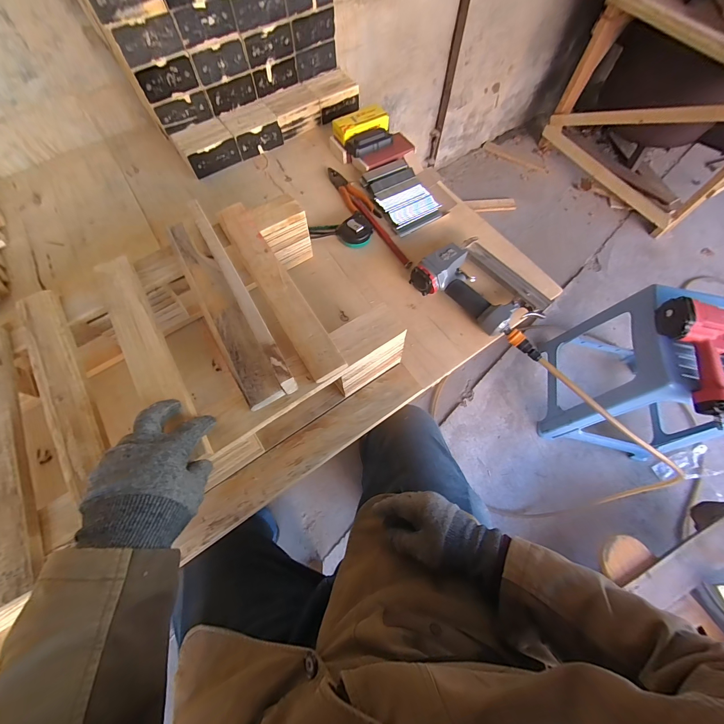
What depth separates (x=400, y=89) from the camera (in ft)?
3.81

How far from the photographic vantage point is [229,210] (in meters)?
0.52

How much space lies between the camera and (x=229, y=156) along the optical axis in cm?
74.7

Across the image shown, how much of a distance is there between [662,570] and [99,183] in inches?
66.72

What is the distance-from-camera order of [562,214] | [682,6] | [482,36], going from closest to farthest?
[682,6] < [482,36] < [562,214]

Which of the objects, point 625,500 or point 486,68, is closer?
point 625,500

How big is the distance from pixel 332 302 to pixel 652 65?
1.62m

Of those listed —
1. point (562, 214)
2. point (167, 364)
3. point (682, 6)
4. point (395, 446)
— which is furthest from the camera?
point (562, 214)

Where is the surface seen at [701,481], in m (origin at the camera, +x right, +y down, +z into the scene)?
(1.147, 0.403, 1.057)

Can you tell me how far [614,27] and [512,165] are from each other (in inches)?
20.17

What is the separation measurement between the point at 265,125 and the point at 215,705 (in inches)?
40.59

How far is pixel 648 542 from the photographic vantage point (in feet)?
3.25

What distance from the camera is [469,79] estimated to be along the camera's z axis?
4.184 feet

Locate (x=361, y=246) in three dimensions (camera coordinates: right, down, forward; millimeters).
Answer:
(-1, -245, 664)

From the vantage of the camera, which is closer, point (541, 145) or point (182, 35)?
point (182, 35)

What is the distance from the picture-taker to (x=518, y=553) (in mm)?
379

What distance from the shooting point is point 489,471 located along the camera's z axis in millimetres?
1061

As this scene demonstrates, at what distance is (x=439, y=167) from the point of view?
1.57 m

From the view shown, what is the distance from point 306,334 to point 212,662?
16.94 inches

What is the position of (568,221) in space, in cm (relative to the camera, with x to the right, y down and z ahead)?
(92.5, -63.1, 140.2)

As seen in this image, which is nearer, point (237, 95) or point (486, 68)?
point (237, 95)

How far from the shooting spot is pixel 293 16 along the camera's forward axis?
2.272 feet

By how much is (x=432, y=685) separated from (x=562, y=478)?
108.1 centimetres
